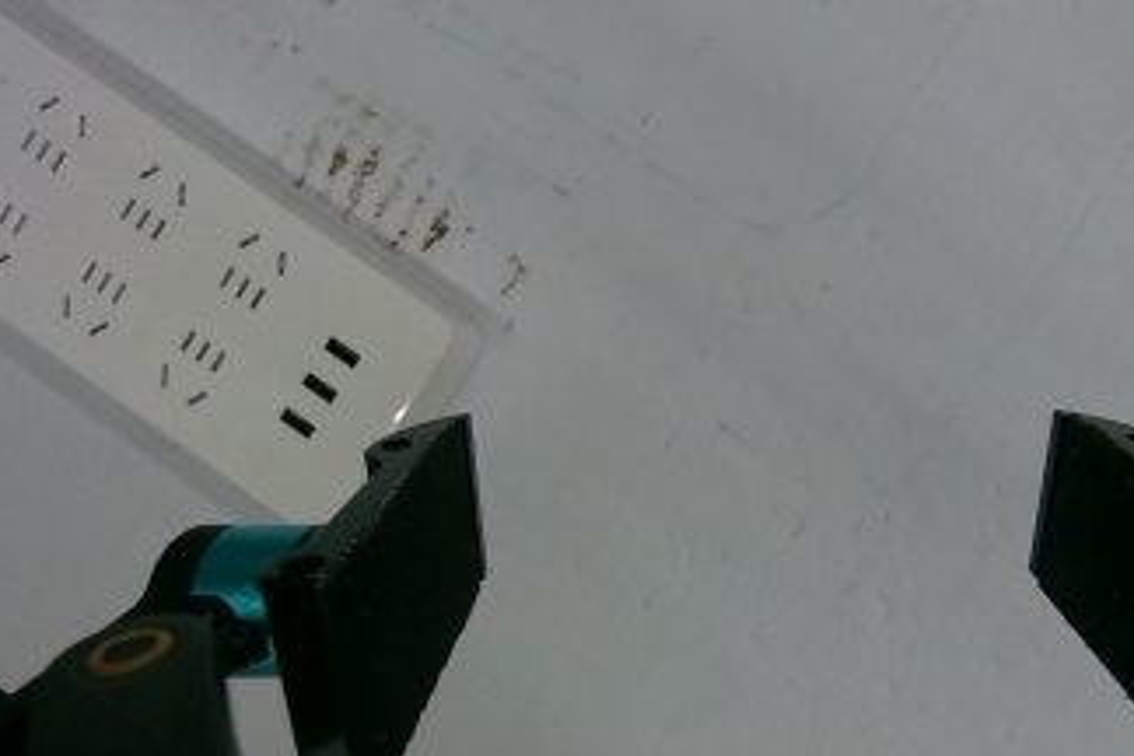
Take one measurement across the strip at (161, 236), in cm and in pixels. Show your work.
Actual span ≈ 8.5 cm
Opposite edges: (74, 366), (215, 158)
Span in pixels = √((215 − 74)² + (366 − 158)²) = 251 px
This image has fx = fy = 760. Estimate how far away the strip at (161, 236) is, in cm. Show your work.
Distance from the camera = focal length × actual span ÷ span in pixels = 760 × 8.5 ÷ 251 = 25.7 cm
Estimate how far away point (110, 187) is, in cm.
25.1
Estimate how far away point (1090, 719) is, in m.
0.261
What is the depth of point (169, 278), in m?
0.251
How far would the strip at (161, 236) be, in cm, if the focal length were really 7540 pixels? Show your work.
Distance from the camera = focal length × actual span ÷ span in pixels = 7540 × 8.5 ÷ 251 = 255.3 cm
